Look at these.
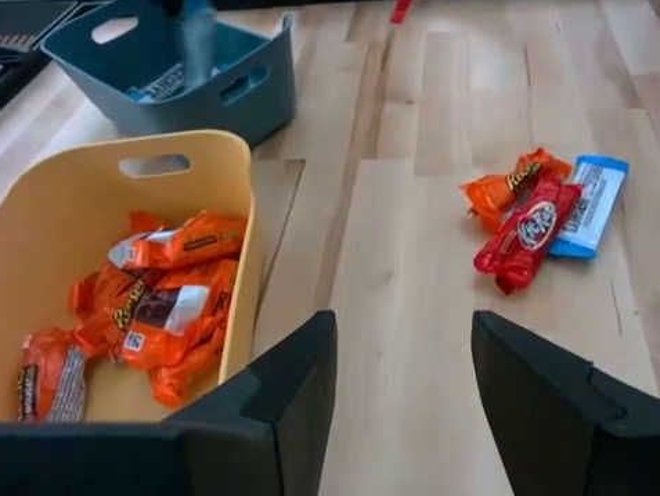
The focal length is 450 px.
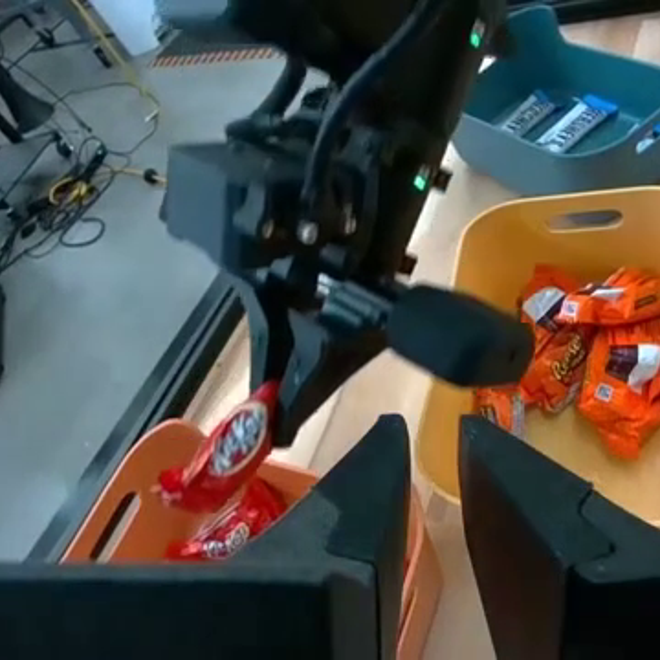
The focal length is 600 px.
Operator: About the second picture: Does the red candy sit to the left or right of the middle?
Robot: left
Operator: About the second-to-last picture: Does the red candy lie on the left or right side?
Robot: right
